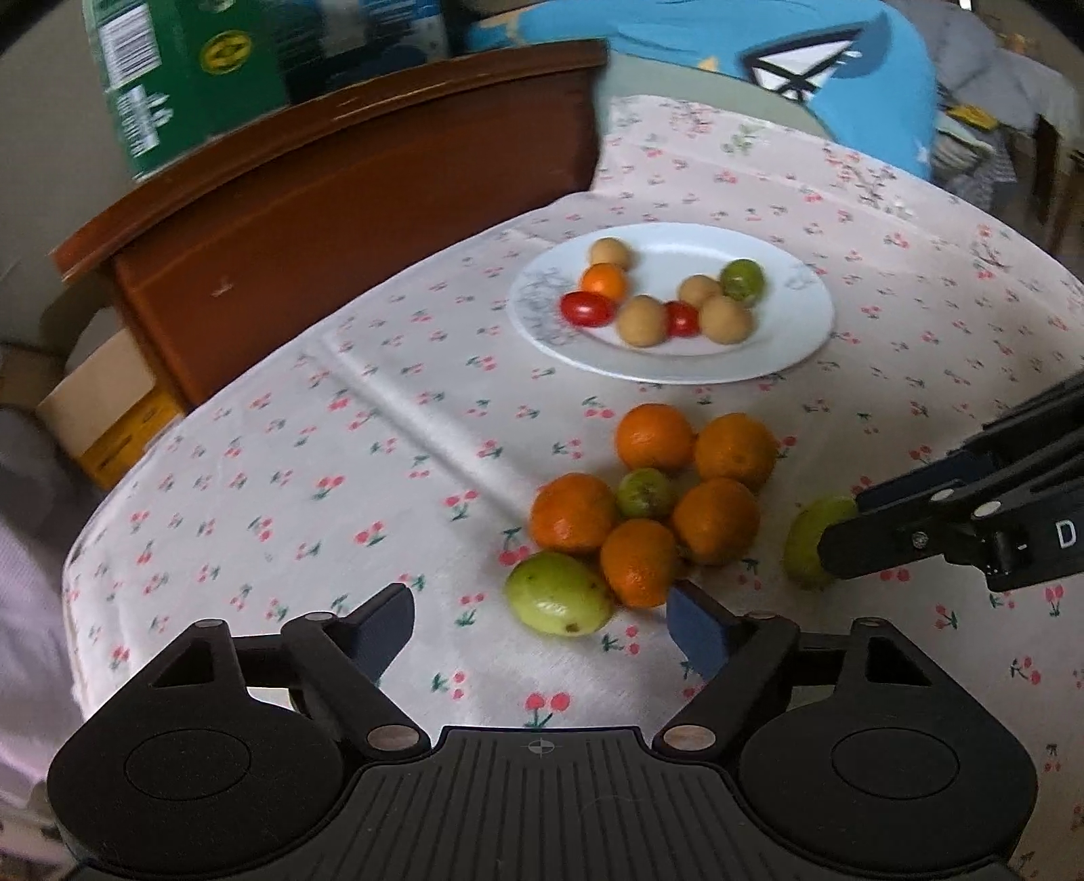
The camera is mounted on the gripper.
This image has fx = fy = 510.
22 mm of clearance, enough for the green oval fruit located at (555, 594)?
No
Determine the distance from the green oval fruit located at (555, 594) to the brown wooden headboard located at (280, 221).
Approx. 314 mm
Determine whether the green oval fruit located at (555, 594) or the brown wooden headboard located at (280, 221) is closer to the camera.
The green oval fruit
